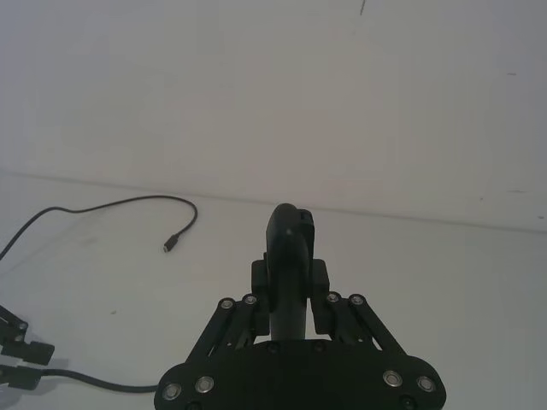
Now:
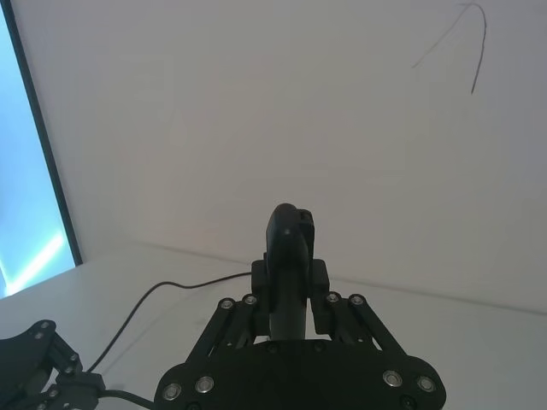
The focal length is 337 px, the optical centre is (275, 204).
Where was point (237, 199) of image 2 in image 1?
[131, 117]
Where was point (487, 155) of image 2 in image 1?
[374, 75]
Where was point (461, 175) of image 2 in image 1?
[351, 93]
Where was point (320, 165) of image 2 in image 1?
[221, 79]
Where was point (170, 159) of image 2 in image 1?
[45, 67]
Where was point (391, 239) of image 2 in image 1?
[289, 157]
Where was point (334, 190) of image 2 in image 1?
[236, 107]
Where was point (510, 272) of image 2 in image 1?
[386, 184]
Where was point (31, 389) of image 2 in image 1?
out of view
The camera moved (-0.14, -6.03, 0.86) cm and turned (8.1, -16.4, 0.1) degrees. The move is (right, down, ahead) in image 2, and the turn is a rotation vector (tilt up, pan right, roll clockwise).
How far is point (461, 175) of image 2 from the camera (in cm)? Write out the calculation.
In image 1: (351, 93)
Lens distortion: small
Without the rotation = (351, 93) rotated by (-8.1, 16.4, -0.1) degrees = (457, 134)
Shift in y = 134 − 175 = -41 px
Pixels from centre = 134 − 204 = -70 px
Depth = (focal length × move down − pixels from centre × move ahead) / shift = (337 × (-6.03) − (-70) × 0.86) / (-41) = (-2032.11 − (-60.2)) / (-41) = -1971.91 / (-41) = 48.1 cm
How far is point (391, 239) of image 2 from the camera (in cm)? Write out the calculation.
In image 1: (289, 157)
Lens distortion: small
Without the rotation = (289, 157) rotated by (-8.1, 16.4, -0.1) degrees = (389, 204)
Shift in y = 204 − 239 = -35 px
Pixels from centre = 204 − 204 = 0 px
Depth = (focal length × move down − pixels from centre × move ahead) / shift = (337 × (-6.03) − 0 × 0.86) / (-35) = (-2032.11 − 0) / (-35) = -2032.11 / (-35) = 58.1 cm
